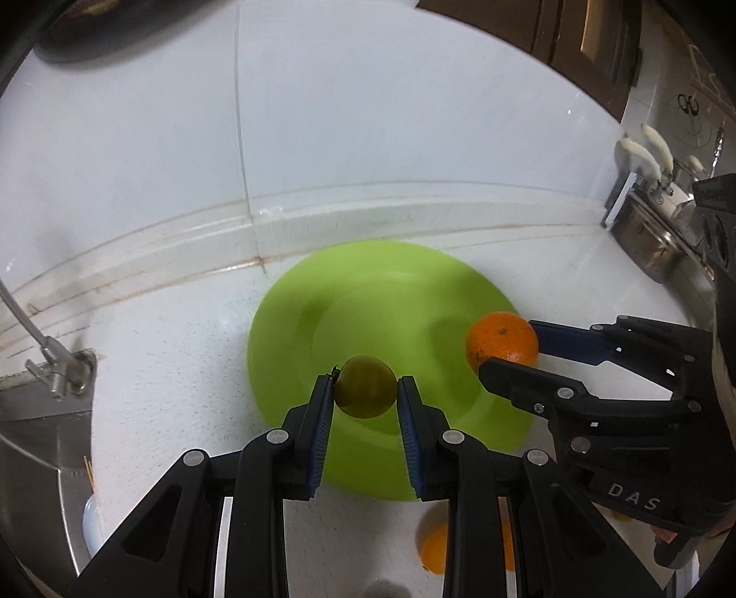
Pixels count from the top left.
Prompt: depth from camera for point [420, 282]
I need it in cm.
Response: Approximately 25 cm

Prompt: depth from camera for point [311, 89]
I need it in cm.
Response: Approximately 17 cm

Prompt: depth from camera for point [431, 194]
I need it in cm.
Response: Approximately 29 cm

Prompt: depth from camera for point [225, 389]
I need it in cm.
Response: Approximately 18 cm

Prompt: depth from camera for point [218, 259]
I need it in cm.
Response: Approximately 24 cm

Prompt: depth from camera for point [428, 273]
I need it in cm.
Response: Approximately 25 cm

